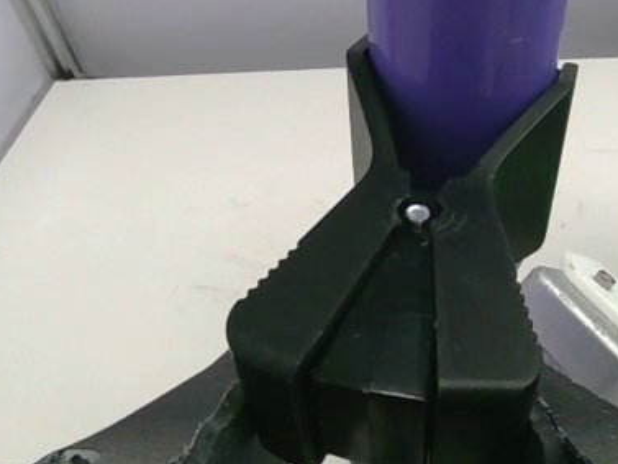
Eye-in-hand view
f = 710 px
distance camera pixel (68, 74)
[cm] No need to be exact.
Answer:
Somewhere near 82 centimeters.
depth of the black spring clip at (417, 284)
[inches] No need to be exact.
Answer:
4 inches from the camera.
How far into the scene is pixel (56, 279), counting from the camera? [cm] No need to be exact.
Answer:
Roughly 58 centimeters from the viewpoint.
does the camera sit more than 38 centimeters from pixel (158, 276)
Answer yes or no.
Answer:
Yes
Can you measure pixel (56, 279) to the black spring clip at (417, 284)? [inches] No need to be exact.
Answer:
approx 21 inches
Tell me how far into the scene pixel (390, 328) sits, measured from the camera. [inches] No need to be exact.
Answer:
Somewhere near 4 inches.
